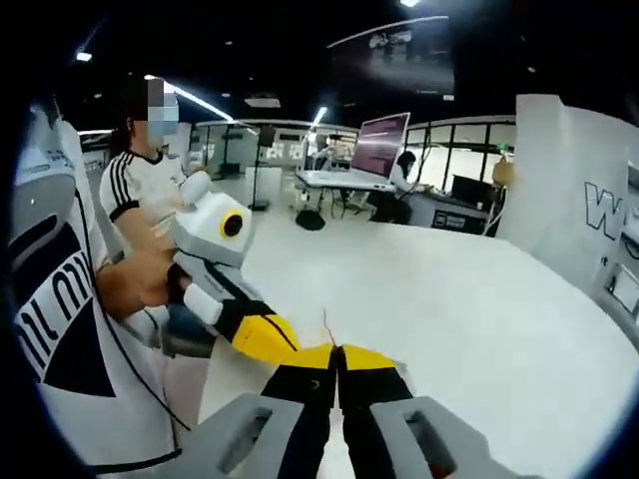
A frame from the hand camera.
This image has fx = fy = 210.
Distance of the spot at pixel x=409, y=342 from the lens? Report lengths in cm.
22.8 centimetres
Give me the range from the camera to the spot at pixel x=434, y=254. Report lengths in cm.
51.7 centimetres
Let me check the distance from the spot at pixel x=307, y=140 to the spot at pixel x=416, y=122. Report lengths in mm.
3071 millimetres
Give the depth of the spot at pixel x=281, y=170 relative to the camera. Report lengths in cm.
362.3 centimetres
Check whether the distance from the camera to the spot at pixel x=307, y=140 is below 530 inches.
yes
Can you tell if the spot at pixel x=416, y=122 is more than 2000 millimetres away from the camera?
yes
